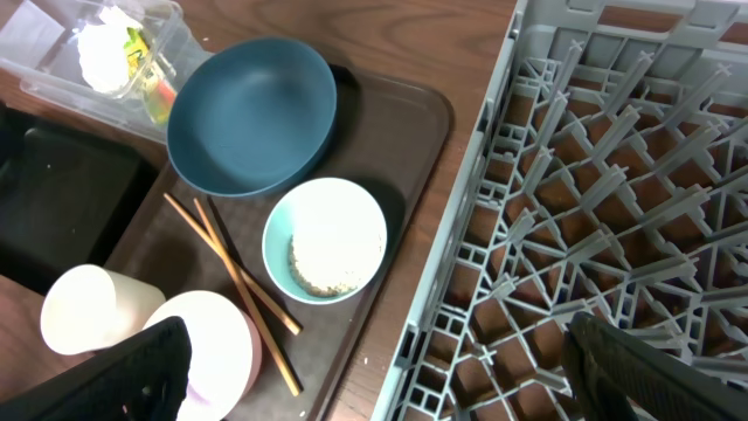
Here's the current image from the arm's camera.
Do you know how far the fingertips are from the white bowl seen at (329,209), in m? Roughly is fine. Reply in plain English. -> The white bowl seen at (329,209) is located 0.30m from the end effector's fingertips.
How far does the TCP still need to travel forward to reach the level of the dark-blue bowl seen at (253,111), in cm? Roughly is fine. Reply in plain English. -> Only counting the approach direction, the dark-blue bowl seen at (253,111) is forward of the fingertip plane by 41cm.
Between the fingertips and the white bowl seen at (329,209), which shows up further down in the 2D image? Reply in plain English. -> In the 2D image, the fingertips appear further down.
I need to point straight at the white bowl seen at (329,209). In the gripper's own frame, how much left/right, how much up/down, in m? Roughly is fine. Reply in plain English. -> To line the gripper up with the white bowl seen at (329,209) in its own frame, it should move 0.04m left and 0.09m down.
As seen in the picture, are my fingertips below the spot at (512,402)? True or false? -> False.
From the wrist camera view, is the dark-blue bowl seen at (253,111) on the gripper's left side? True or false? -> true
